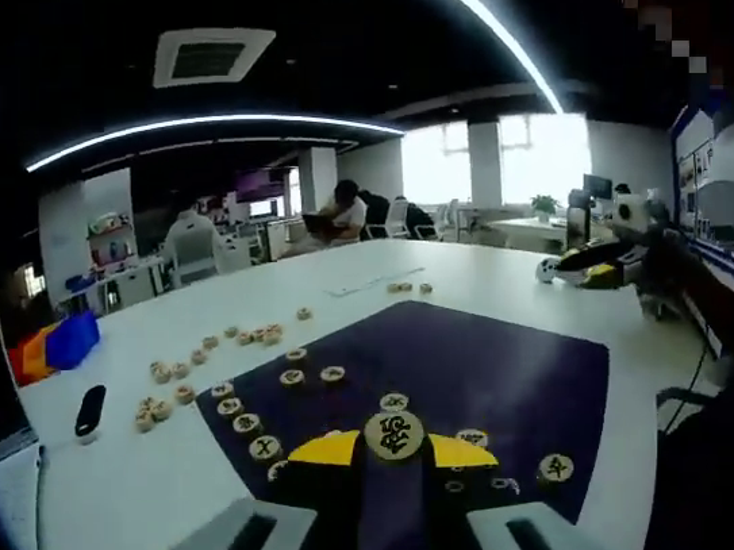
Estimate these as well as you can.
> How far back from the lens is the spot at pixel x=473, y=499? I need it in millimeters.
53 mm or so.
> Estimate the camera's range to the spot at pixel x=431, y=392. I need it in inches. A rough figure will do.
The depth is 10 in.
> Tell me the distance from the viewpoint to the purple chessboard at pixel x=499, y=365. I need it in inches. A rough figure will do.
Approximately 11 in.
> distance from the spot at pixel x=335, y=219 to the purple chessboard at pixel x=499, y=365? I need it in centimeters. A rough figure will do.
I get 237 cm.
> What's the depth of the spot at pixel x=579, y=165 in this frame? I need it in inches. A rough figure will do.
Approximately 133 in.
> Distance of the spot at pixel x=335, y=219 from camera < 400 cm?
Yes
